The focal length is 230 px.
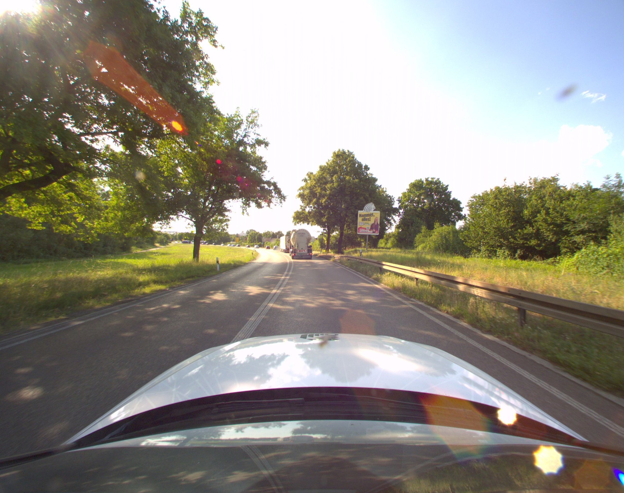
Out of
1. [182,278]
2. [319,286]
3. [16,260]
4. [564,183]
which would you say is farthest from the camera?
[16,260]

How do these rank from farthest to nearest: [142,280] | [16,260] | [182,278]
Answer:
[16,260] → [182,278] → [142,280]

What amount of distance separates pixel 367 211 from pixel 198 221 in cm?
1799

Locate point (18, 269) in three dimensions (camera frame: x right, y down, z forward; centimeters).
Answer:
(-2509, 198, 1966)

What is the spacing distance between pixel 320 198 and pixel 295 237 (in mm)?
6412

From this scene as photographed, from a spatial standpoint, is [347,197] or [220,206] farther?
[347,197]

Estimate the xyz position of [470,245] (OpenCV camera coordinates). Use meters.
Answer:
(13.13, 0.02, 19.95)

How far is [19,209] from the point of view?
13971mm

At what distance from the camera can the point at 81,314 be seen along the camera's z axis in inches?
227

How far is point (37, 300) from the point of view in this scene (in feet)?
22.2

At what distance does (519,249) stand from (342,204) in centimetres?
1728

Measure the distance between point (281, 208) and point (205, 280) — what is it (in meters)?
17.1

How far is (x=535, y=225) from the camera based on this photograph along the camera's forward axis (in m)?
14.7

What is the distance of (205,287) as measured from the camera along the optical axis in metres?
9.38

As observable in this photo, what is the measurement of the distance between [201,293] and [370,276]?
24.5 ft

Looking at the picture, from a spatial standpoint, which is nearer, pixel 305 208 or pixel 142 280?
pixel 142 280

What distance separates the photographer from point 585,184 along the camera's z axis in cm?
1396

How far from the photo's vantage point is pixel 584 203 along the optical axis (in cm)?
1305

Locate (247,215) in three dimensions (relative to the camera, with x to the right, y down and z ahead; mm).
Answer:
(-8668, -3637, 29382)

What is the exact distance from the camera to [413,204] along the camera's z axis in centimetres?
5131

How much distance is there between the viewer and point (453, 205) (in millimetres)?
47681

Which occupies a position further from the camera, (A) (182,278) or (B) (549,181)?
(B) (549,181)

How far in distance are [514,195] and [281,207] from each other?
2193 centimetres
